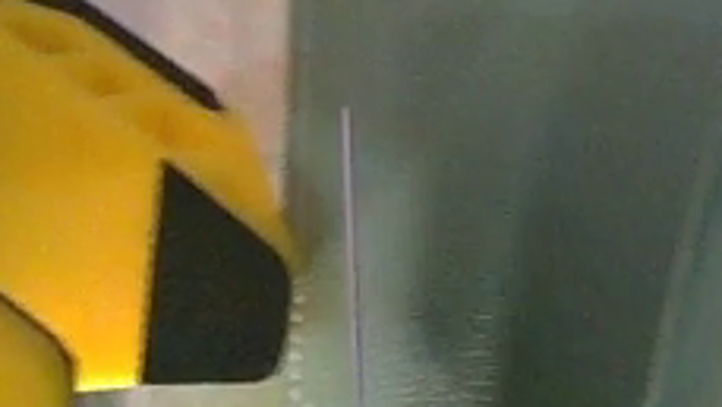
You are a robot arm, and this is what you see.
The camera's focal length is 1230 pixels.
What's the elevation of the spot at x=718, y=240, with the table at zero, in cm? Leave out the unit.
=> 0.0
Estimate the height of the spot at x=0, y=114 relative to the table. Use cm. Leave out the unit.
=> 4.6
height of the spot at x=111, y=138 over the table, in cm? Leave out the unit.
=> 3.6
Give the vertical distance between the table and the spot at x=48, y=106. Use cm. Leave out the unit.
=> 4.1
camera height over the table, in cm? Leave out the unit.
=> 7.3
